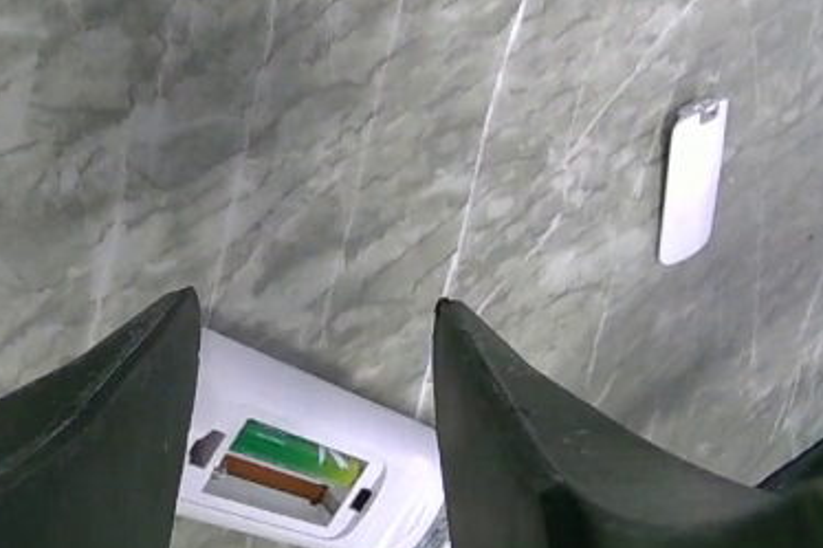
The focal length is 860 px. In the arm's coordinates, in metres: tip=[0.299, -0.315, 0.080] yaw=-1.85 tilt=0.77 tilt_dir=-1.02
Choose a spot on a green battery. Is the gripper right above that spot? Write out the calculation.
Green battery: pixel (260, 443)
Where the gripper would land: (171, 208)
Offset right in the picture ≈ 0.013 m
Offset up in the picture ≈ -0.060 m
Picture right, in the arm's axes = (cos(yaw), sin(yaw)) = (cos(-1.85), sin(-1.85)) = (-0.276, -0.961)
Picture up, in the arm's axes = (-sin(yaw), cos(yaw)) = (0.961, -0.276)
Move = offset right * picture right + offset up * picture up = 0.013 * (-0.276, -0.961) + (-0.060) * (0.961, -0.276) = (-0.061, 0.004) m
New position = tip + move = (0.299, -0.315) + (-0.061, 0.004) = (0.238, -0.311) m
Length of the move = sqrt((-0.061)^2 + 0.004^2) = 0.061 m
Lined up (within 0.02 m)? 0.061 >= 0.02, so no
